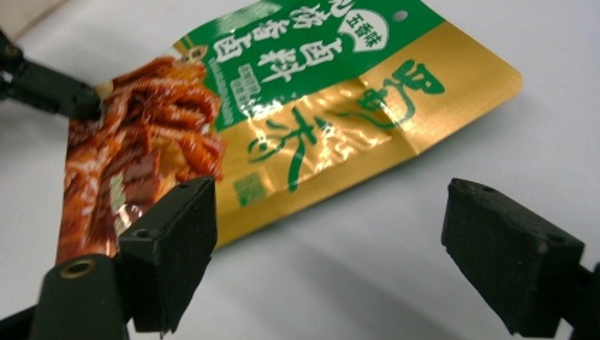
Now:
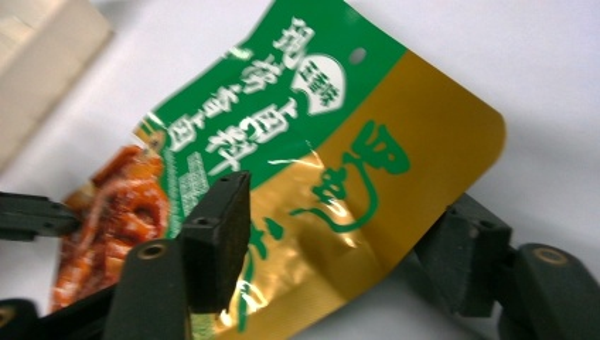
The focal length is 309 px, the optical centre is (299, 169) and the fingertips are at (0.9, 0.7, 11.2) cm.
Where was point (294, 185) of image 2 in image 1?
[341, 96]
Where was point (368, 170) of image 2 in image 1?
[407, 91]
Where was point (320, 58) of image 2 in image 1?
[366, 13]
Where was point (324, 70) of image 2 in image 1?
[370, 21]
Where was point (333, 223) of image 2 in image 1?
[374, 122]
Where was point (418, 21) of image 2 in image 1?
out of view
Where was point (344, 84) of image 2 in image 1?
[387, 33]
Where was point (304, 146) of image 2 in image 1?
[350, 72]
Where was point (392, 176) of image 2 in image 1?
[429, 96]
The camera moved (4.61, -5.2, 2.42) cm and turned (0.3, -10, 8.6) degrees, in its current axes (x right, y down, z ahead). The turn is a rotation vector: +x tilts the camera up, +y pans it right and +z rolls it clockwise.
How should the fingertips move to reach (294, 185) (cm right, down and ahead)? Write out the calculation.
Same point in image 1: (341, 96)
Lens distortion: small
Corrected for the turn = (341, 96) rotated by (-0.3, 10, -8.6) degrees = (386, 85)
Disparity in y = 85 - 185 = -100 px
Pixels from centre = 85 - 169 = -84 px
Depth = (focal length * move down - pixels from centre * move ahead) / disparity = (309 * (-5.2) - (-84) * 2.42) / (-100) = (-1606.8 - (-203.28)) / (-100) = -1403.52 / (-100) = 14.0 cm
Right of the camera = (x - centre x) * depth / focal length = (294 - 299) * 14.0 / 309 = -0.2 cm
Down from the camera = (y - centre y) * depth / focal length = (185 - 169) * 14.0 / 309 = 0.7 cm
Offset = (right, down, depth) - fingertips = (-0.2, 0.7, 14.0) - (0.9, 0.7, 11.2) = (-1.1, 0.0, 2.8) cm
Between the fingers? no
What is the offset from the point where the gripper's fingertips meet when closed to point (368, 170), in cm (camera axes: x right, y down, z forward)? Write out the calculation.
Same point in image 1: (407, 91)
Lens distortion: small
Corrected for the turn = (407, 91) rotated by (-0.3, 10, -8.6) degrees = (457, 66)
Disparity in y = 66 - 170 = -104 px
Pixels from centre = 66 - 169 = -103 px
Depth = (focal length * move down - pixels from centre * move ahead) / disparity = (309 * (-5.2) - (-103) * 2.42) / (-104) = (-1606.8 - (-249.26)) / (-104) = -1357.54 / (-104) = 13.1 cm
Right of the camera = (x - centre x) * depth / focal length = (368 - 299) * 13.1 / 309 = 2.9 cm
Down from the camera = (y - centre y) * depth / focal length = (170 - 169) * 13.1 / 309 = 0.0 cm
Offset = (right, down, depth) - fingertips = (2.9, 0.0, 13.1) - (0.9, 0.7, 11.2) = (2.0, -0.7, 1.9) cm
Between the fingers? no
